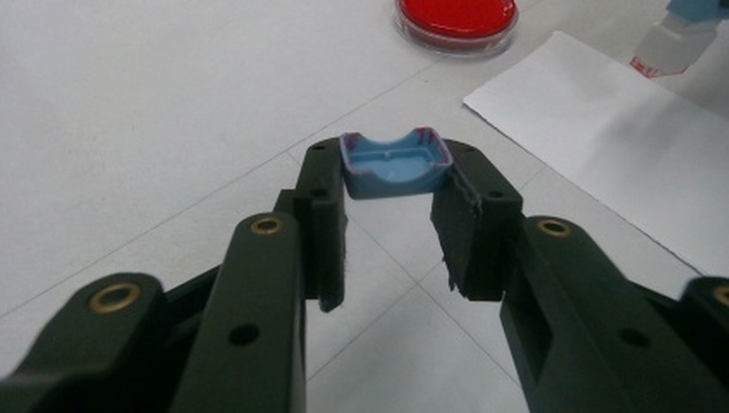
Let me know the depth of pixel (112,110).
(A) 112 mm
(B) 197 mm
(B)
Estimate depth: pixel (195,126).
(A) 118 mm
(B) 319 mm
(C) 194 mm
(C)
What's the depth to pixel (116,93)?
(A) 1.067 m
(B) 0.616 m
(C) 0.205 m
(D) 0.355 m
(C)
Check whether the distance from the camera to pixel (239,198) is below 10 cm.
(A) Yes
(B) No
(B)
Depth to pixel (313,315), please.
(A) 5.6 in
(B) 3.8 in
(A)
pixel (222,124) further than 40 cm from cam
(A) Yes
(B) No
(B)
